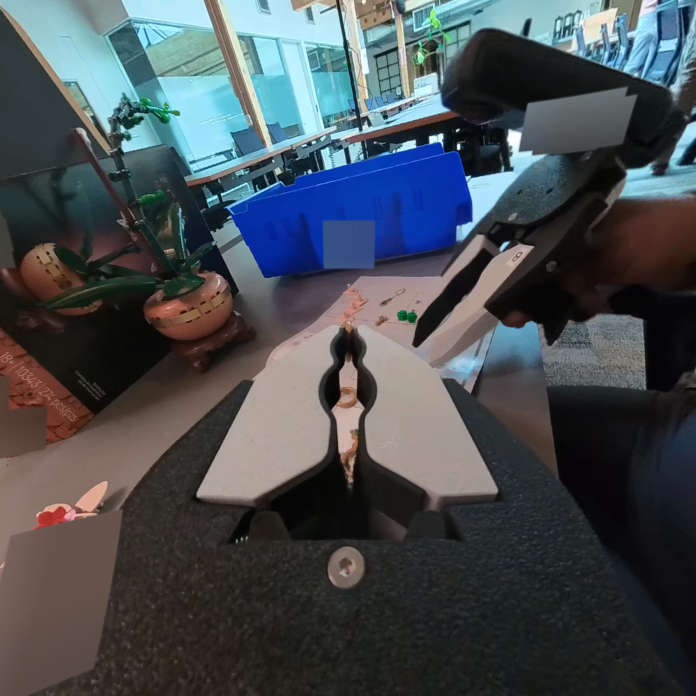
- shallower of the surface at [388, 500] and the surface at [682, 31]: The surface at [388, 500]
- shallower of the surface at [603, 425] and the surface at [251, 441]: The surface at [251, 441]
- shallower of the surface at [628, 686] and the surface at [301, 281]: The surface at [628, 686]
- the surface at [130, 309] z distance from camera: 32.3 cm
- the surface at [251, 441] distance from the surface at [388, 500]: 3.5 cm
